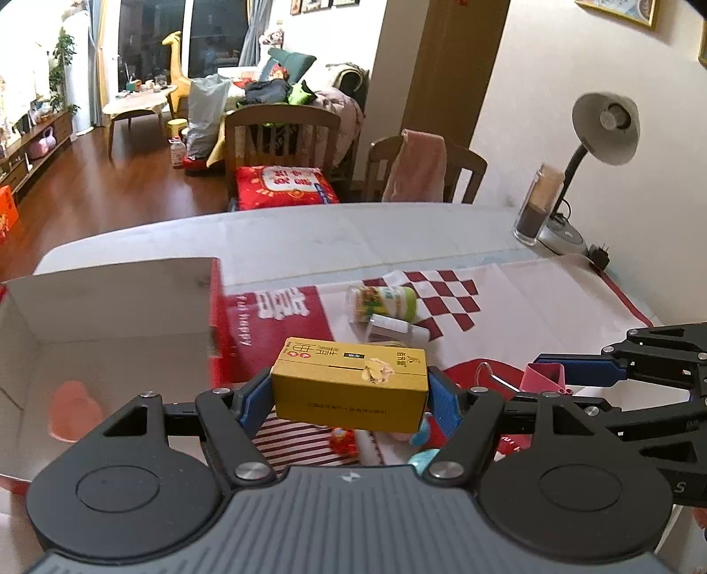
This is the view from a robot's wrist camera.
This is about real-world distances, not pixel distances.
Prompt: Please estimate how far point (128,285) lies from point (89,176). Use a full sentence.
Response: A straight line from point (128,285) to point (89,176) would be 2.91m long.

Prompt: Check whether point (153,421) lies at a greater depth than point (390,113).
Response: no

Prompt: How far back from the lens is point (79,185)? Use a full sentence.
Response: The camera's distance to point (79,185) comes out to 1.97m.

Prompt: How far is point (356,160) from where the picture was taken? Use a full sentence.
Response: The range from the camera to point (356,160) is 2.17m.

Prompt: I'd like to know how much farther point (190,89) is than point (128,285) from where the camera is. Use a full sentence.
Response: Behind point (128,285), at a greater camera distance, sits point (190,89), by 1.53m.

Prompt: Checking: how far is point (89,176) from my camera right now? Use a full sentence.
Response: Relative to the camera, point (89,176) sits at a depth of 2.09m.

